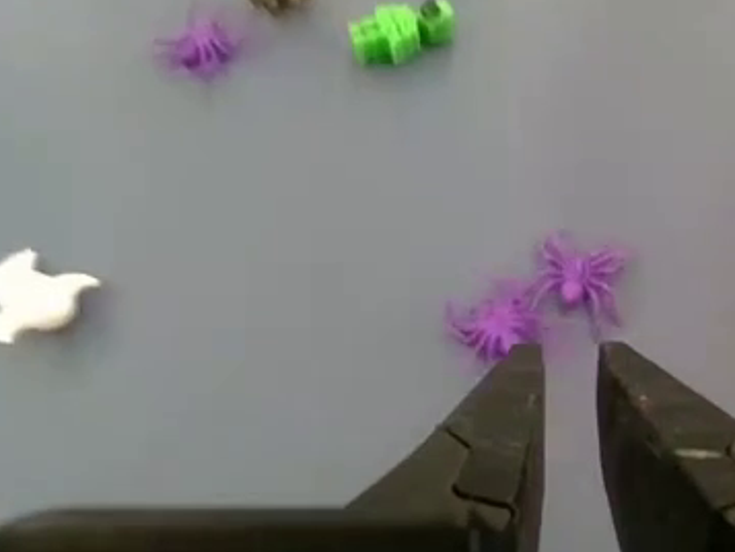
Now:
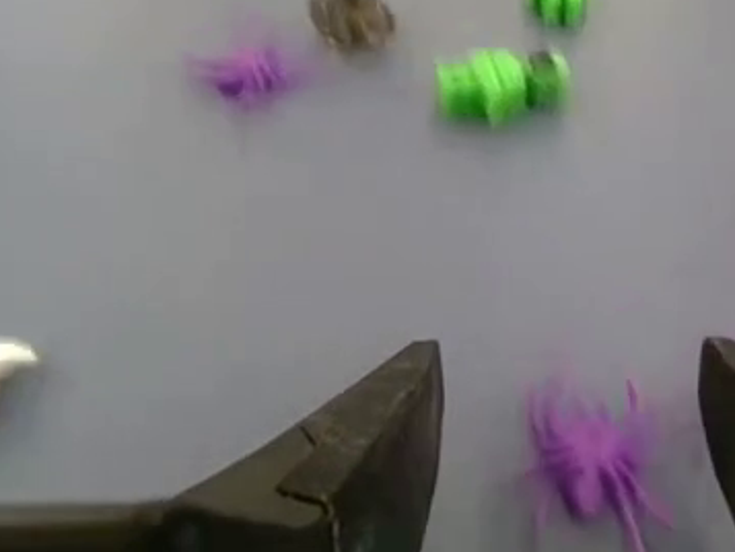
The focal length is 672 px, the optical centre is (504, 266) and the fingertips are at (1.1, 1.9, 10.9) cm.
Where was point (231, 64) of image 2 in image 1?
[187, 41]
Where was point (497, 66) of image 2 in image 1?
[395, 19]
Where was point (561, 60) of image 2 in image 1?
[446, 6]
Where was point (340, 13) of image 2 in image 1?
out of view
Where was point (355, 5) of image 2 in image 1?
out of view
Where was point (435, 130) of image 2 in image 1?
[355, 78]
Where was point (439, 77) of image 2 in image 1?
[350, 33]
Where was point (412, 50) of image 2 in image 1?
[330, 6]
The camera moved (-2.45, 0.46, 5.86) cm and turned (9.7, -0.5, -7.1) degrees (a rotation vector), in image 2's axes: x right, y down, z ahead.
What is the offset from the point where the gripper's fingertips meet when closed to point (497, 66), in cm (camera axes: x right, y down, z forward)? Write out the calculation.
Match in image 1: (395, 19)
Lens distortion: small
Corrected for the turn = (395, 19) rotated by (-9.7, 0.5, 7.1) degrees = (429, 131)
Disparity in x = 429 - 497 = -68 px
Pixels from centre = 429 - 504 = -75 px
Depth = (focal length · move right - pixels from centre · move ahead) / disparity = (672 · (-2.45) - (-75) · 5.86) / (-68) = (-1646.4 - (-439.5)) / (-68) = -1206.9 / (-68) = 17.7 cm
Right of the camera = (x - centre x) · depth / focal length = (497 - 504) · 17.7 / 672 = -0.2 cm
Down from the camera = (y - centre y) · depth / focal length = (66 - 266) · 17.7 / 672 = -5.3 cm
From the fingertips = (right, down, depth) - fingertips = (-0.2, -5.3, 17.7) - (1.1, 1.9, 10.9) = (-1.3, -7.2, 6.8) cm
Would the fingertips close on that exact spot? no
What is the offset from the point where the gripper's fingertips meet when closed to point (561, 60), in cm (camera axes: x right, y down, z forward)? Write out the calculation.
Match in image 1: (446, 6)
Lens distortion: small
Corrected for the turn = (446, 6) rotated by (-9.7, 0.5, 7.1) degrees = (479, 125)
Disparity in x = 479 - 561 = -82 px
Pixels from centre = 479 - 504 = -25 px
Depth = (focal length · move right - pixels from centre · move ahead) / disparity = (672 · (-2.45) - (-25) · 5.86) / (-82) = (-1646.4 - (-146.5)) / (-82) = -1499.9 / (-82) = 18.3 cm
Right of the camera = (x - centre x) · depth / focal length = (561 - 504) · 18.3 / 672 = 1.6 cm
Down from the camera = (y - centre y) · depth / focal length = (60 - 266) · 18.3 / 672 = -5.6 cm
From the fingertips = (right, down, depth) - fingertips = (1.6, -5.6, 18.3) - (1.1, 1.9, 10.9) = (0.5, -7.5, 7.4) cm
Would the fingertips close on that exact spot? no
